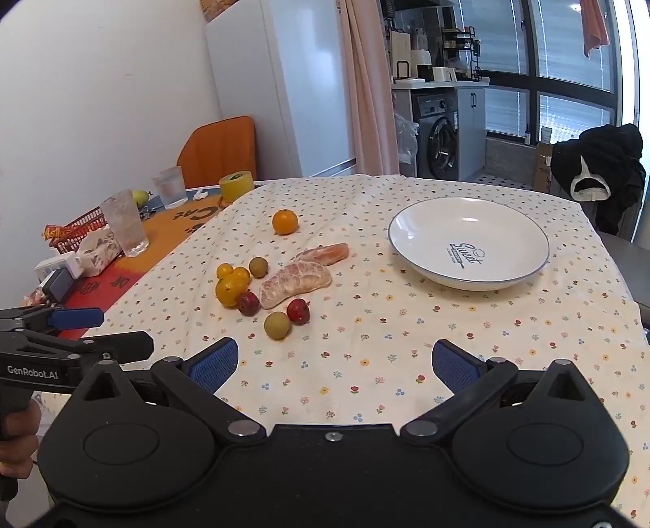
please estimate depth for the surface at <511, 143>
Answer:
Maybe 221.2 cm.
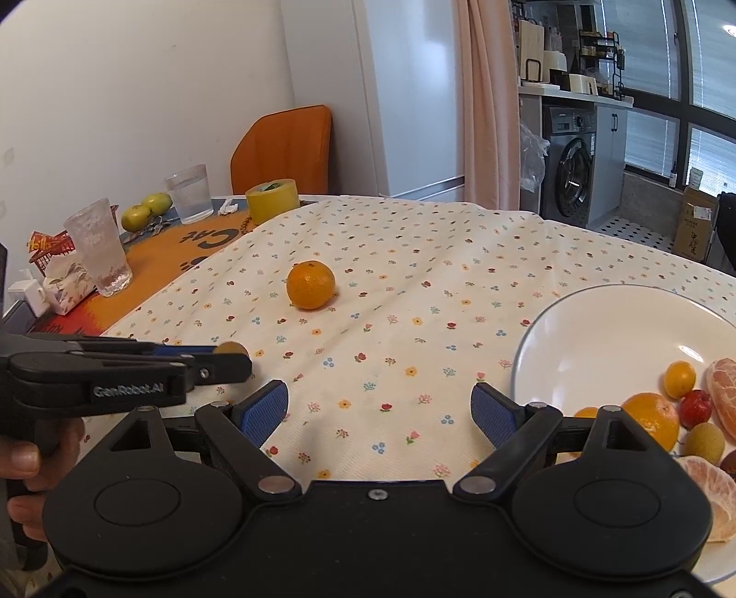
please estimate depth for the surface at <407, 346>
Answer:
Maybe 23.6 cm.
